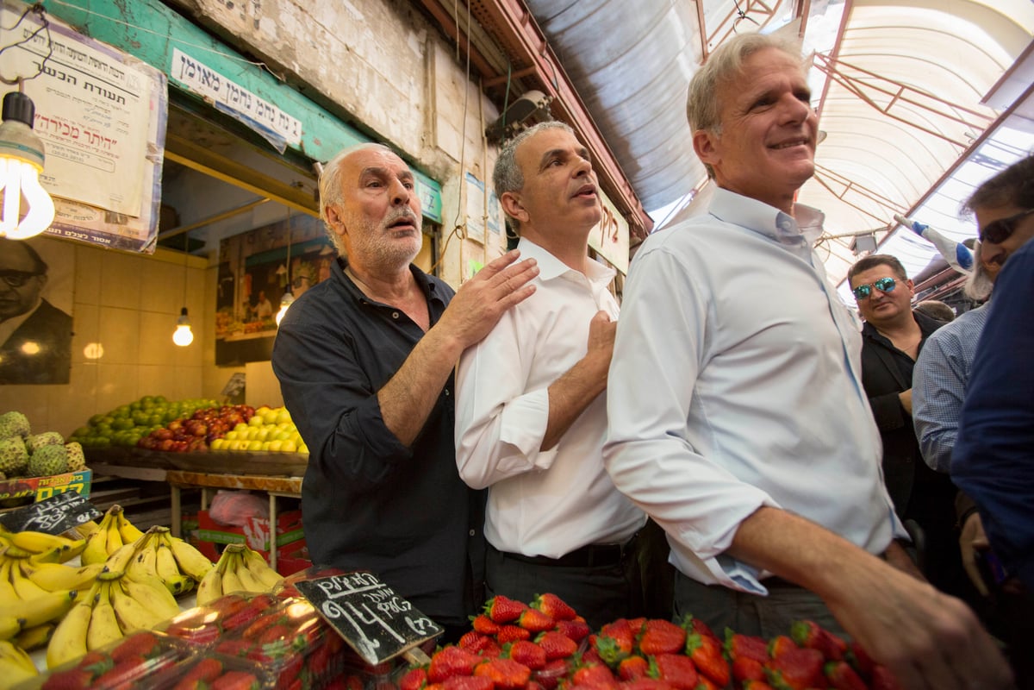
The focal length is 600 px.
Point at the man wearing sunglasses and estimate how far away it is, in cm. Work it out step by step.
Location: (893, 416)
Opposite edges: (872, 254), (943, 590)
Span in pixels = sqrt((943 - 872)^2 + (590 - 254)^2) = 343 px
Real span ≈ 89.2 cm
Distance = focal length * real span / span in pixels = 600 * 89.2 / 343 = 156.0 cm
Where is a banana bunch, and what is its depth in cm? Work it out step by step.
Location: (110, 610)
Opposite edges: (46, 656), (157, 577)
Span in pixels = sqrt((157 - 46)^2 + (656 - 577)^2) = 136 px
Real span ≈ 22.6 cm
Distance = focal length * real span / span in pixels = 600 * 22.6 / 136 = 99.7 cm
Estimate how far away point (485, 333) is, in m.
0.947
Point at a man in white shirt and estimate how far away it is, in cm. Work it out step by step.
Location: (547, 395)
Opposite edges: (543, 126), (568, 602)
Span in pixels = sqrt((568 - 543)^2 + (602 - 126)^2) = 477 px
Real span ≈ 75.5 cm
Distance = focal length * real span / span in pixels = 600 * 75.5 / 477 = 95.0 cm
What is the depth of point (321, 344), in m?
1.091
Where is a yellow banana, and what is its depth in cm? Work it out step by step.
Location: (61, 575)
Opposite edges: (0, 586), (96, 576)
Span in pixels = sqrt((96 - 0)^2 + (586 - 576)^2) = 97 px
Real span ≈ 19.1 cm
Distance = focal length * real span / span in pixels = 600 * 19.1 / 97 = 118.1 cm
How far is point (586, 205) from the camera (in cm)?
106.9
